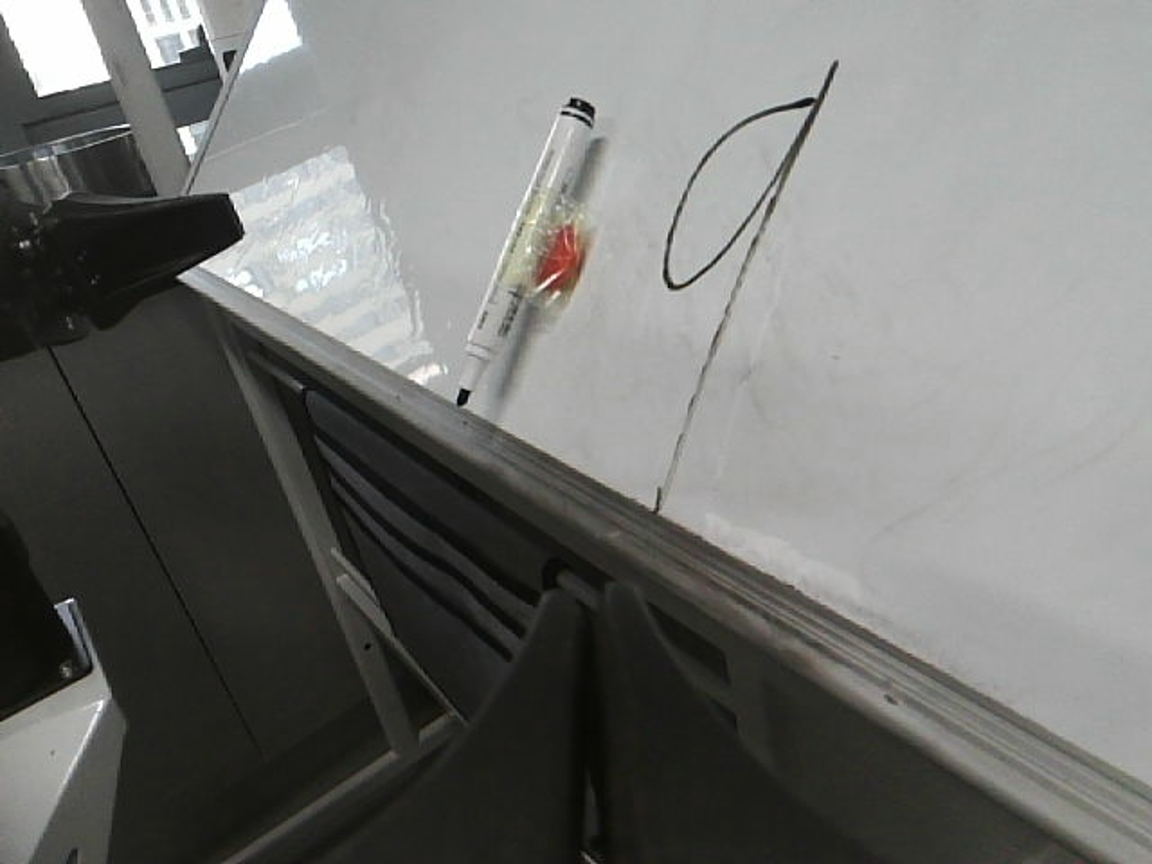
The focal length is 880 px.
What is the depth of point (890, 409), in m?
0.253
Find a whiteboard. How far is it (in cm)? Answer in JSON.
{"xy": [909, 432], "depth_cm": 24.7}
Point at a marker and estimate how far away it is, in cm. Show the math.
Location: (566, 148)
Edge pixels: (462, 406), (586, 101)
Size in the image = sqrt((586 - 462)^2 + (406 - 101)^2) = 329 px
Actual size ≈ 13.9 cm
Distance from the camera = focal length * actual size / size in the image = 880 * 13.9 / 329 = 37.2 cm
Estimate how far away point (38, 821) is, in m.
0.410
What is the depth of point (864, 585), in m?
0.244
